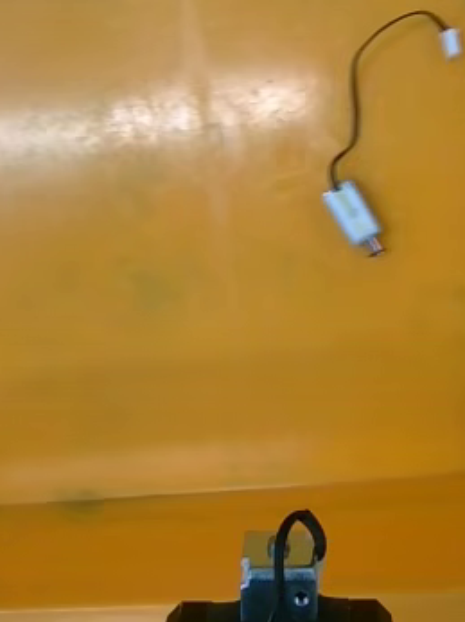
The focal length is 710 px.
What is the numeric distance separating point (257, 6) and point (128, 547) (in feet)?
0.637

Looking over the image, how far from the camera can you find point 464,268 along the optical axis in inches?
9.52

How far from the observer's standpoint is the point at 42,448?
291mm

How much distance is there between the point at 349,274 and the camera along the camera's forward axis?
25.1 centimetres

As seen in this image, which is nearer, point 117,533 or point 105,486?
point 117,533

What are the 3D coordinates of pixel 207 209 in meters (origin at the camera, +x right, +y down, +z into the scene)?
(-0.009, -0.037, 0.256)

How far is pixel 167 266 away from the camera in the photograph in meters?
0.264

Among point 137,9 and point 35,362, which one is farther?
point 35,362

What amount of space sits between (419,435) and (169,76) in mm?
158

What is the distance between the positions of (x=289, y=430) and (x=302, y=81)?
0.417ft

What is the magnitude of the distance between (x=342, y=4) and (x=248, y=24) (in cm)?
3.2

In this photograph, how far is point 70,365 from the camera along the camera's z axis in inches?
11.05

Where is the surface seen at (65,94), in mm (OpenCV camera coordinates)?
(-60, -78, 258)

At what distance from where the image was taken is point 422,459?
10.22 inches

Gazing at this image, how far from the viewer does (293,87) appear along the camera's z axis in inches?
9.48

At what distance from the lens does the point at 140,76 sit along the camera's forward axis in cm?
25.1

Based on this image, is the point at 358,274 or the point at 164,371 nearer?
the point at 358,274

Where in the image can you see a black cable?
(350, 214)
